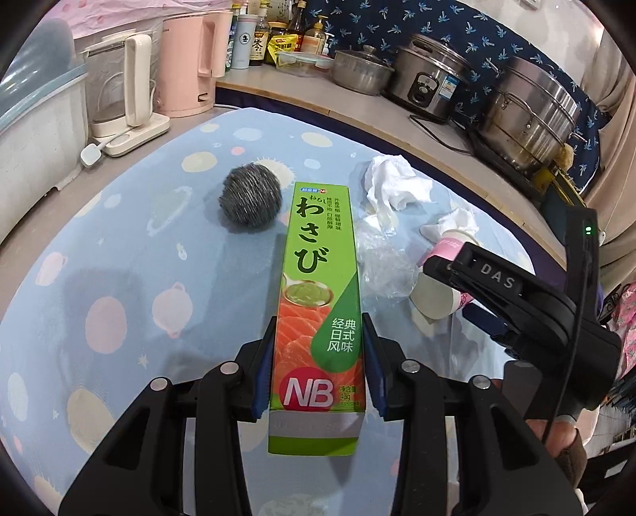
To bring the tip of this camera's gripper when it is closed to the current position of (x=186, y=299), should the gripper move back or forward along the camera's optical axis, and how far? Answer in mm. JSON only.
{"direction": "forward", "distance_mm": 35}

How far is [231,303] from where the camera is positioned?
175 millimetres

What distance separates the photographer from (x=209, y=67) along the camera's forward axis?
0.34 m

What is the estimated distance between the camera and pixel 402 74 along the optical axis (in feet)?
1.77

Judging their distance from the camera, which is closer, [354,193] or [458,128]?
[354,193]

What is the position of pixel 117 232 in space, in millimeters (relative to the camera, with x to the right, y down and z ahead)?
(-196, -24, 178)

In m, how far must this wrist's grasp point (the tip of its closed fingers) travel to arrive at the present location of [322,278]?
0.03

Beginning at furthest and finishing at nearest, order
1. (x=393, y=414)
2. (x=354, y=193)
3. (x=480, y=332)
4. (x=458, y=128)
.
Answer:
(x=458, y=128) > (x=354, y=193) > (x=480, y=332) > (x=393, y=414)

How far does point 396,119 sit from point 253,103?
0.34m

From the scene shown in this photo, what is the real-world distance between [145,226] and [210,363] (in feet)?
0.48

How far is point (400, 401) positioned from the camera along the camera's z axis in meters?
0.07

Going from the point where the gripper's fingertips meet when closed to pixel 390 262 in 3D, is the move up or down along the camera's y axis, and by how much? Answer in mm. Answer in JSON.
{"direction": "up", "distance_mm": 30}

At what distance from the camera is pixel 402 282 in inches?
7.67

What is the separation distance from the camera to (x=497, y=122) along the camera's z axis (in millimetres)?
459

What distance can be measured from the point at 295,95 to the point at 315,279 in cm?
48.6

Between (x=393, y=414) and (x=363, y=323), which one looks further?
(x=363, y=323)

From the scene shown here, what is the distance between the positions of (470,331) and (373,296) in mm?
123

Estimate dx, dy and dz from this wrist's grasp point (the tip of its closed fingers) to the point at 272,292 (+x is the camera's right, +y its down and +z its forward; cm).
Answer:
(-3.6, -0.7, 5.9)

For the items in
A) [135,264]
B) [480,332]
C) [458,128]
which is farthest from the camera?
[458,128]

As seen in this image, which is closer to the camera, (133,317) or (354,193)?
(133,317)

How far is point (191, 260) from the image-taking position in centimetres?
18.6

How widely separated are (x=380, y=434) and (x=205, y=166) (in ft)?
1.08

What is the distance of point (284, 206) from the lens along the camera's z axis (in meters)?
0.25

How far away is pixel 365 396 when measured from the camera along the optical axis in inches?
3.45

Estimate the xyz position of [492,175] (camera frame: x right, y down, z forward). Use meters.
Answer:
(0.448, -0.212, 0.487)

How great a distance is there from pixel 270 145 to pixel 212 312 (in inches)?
10.05

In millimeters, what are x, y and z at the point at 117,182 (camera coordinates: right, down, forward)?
(-247, -92, 213)
